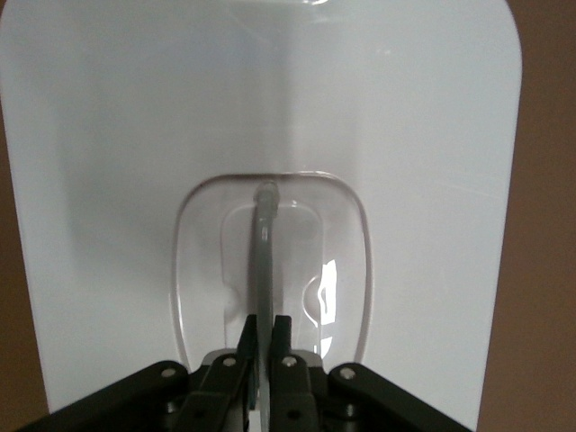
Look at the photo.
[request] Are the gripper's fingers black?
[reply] Yes, they are.
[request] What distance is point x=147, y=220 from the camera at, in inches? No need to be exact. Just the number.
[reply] 7
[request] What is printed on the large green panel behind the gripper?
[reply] The large panel is white, not green, and no print can be seen on it.
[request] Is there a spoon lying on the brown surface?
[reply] No, there isn't.
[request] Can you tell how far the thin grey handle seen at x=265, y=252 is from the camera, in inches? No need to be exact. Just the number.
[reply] 7
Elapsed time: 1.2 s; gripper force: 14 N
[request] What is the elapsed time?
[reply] 1.2 s
